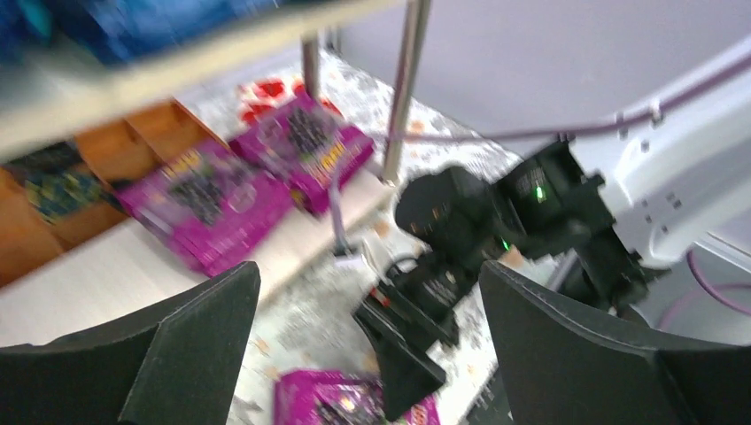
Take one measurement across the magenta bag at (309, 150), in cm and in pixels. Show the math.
Physical size ≈ 14.5 cm
Endpoints: (266, 115), (347, 182)
Size in the image = sqrt((347 - 266)^2 + (182 - 115)^2) = 105 px
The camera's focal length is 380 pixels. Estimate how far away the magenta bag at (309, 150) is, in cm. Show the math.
Distance = focal length * physical size / size in the image = 380 * 14.5 / 105 = 52.5 cm
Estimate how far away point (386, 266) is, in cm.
38.8
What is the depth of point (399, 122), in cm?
48.1
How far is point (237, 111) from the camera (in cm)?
70.4
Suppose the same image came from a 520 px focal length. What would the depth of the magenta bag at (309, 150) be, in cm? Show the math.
Distance = focal length * physical size / size in the image = 520 * 14.5 / 105 = 71.8 cm
